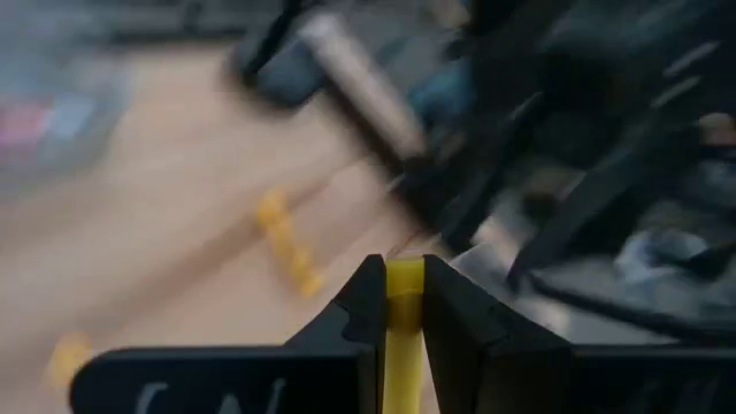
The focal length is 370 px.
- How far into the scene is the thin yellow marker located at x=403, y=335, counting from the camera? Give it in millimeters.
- 98 mm.
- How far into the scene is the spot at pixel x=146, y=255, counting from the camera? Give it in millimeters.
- 329 mm.
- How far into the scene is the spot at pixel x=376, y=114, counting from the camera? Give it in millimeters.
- 642 mm.
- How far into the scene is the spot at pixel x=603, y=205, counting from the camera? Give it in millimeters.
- 179 mm.
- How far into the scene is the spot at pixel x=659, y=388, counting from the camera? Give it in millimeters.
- 36 mm.
